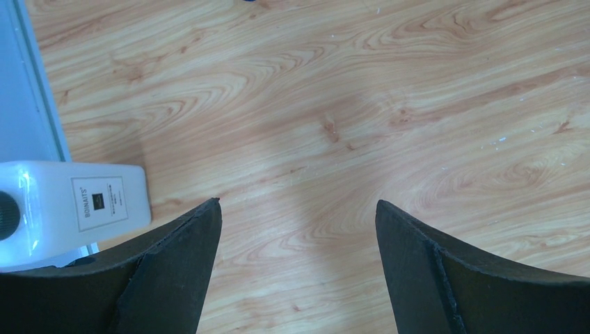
Q1. What depth would a depth sensor at the camera report for pixel (x=71, y=159)? (Unit: centimeters)
A1. 37.7 centimetres.

Q2. Which one is more distant from the lens: pixel (x=537, y=55) or pixel (x=490, y=312)?
A2. Pixel (x=537, y=55).

Q3. How far off is pixel (x=212, y=156) from whoever took this picture? (Unit: centimeters)
A3. 37.3 centimetres.

Q4. If I'm looking through this camera, how far away is pixel (x=21, y=16)? (Unit: centimeters)
A4. 38.5 centimetres.

Q5. If you measured straight from pixel (x=71, y=159) to pixel (x=490, y=312) with a ruler, what would you get? (Unit: centimeters)
A5. 45.8 centimetres.

Q6. how far apart pixel (x=212, y=156) and pixel (x=403, y=24)
(Unit: centimeters)
A6. 28.8 centimetres.

Q7. Need depth of pixel (x=40, y=153) from the camera. (Unit: centimeters)
A7. 37.4 centimetres.

